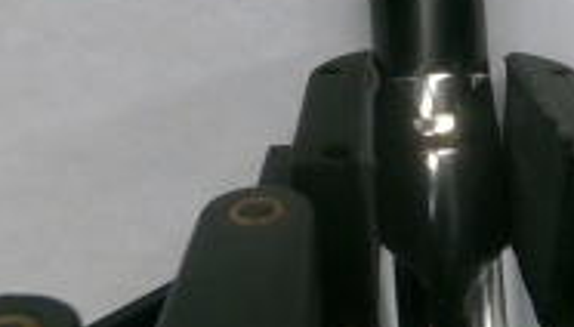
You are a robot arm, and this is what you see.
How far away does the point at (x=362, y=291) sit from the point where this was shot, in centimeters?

about 8.1 cm

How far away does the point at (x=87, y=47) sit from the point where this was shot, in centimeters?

about 11.4 cm

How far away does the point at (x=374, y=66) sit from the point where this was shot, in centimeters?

about 9.3 cm

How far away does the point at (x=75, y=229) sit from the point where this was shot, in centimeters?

about 11.6 cm

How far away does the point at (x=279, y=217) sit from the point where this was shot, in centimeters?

about 7.6 cm

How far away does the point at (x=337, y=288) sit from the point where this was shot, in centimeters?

about 8.2 cm

